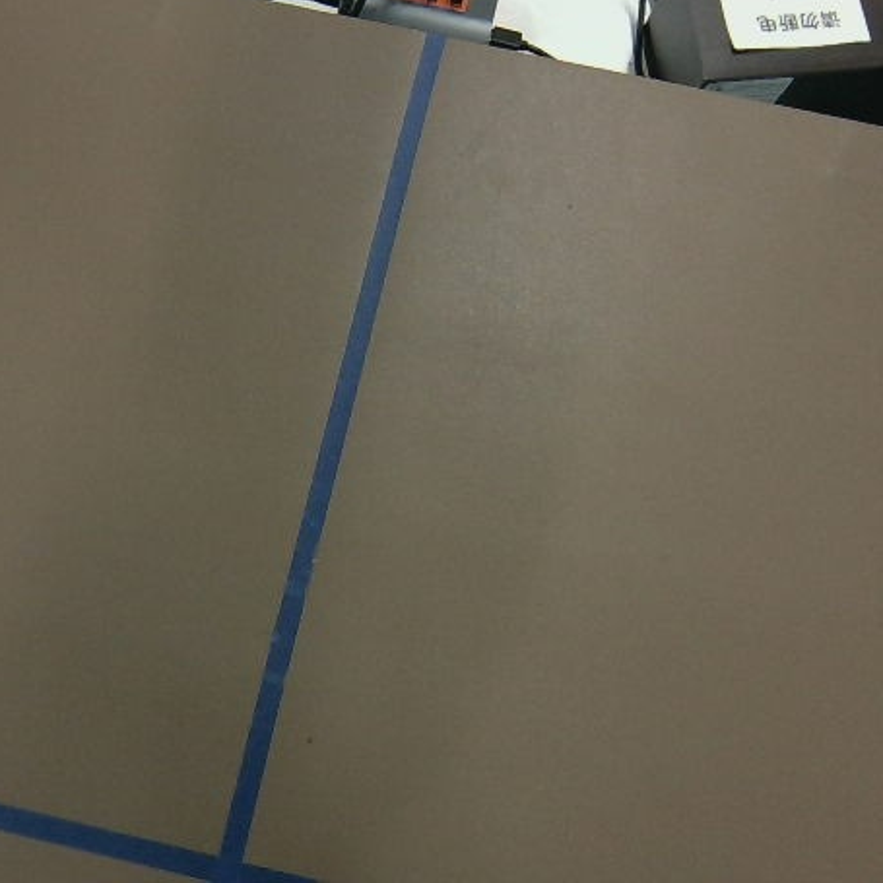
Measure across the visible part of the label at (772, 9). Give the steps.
Physical size ≈ 7.9 cm
Edges: (724, 13), (860, 4)
Size in pixels = √((860 - 724)² + (13 - 4)²) = 136 px
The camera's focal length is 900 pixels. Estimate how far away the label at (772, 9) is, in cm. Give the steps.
Depth = focal length × physical size / size in pixels = 900 × 7.9 / 136 = 52.3 cm
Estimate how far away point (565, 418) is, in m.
0.41
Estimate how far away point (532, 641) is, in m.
0.39
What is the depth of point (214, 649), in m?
0.39
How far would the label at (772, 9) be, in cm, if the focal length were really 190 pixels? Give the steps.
Depth = focal length × physical size / size in pixels = 190 × 7.9 / 136 = 11.0 cm
